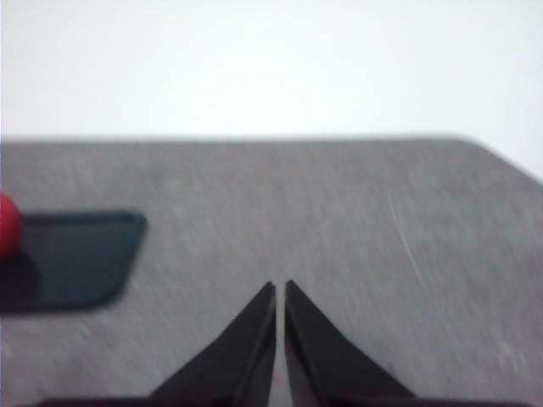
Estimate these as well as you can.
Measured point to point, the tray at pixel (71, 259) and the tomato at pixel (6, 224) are 66 mm apart.
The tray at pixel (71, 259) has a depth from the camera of 389 mm.
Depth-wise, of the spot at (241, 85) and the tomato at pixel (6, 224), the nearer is the tomato at pixel (6, 224).
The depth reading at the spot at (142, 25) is 633 mm.
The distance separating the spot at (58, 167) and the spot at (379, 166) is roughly 511 mm.
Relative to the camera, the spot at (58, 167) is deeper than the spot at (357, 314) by 241 mm.
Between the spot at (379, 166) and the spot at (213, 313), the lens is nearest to the spot at (213, 313).
